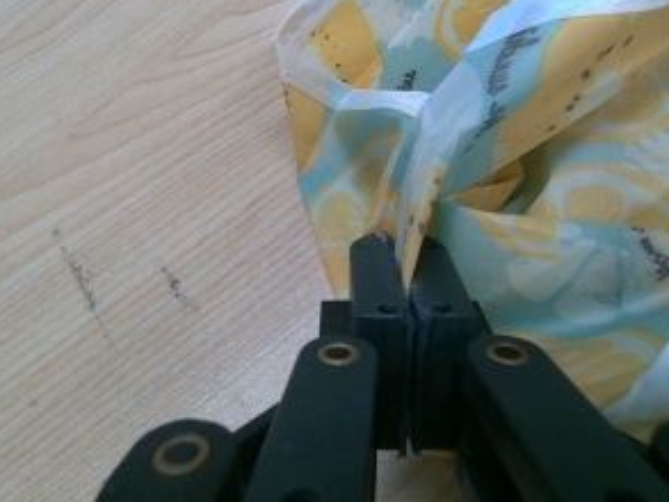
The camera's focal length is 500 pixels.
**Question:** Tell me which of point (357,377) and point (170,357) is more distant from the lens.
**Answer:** point (170,357)

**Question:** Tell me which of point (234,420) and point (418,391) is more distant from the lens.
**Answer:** point (234,420)

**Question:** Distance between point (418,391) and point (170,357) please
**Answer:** ~2.7 in

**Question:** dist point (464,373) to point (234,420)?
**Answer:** ~2.4 in

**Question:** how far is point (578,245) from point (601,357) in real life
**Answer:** ~0.8 in

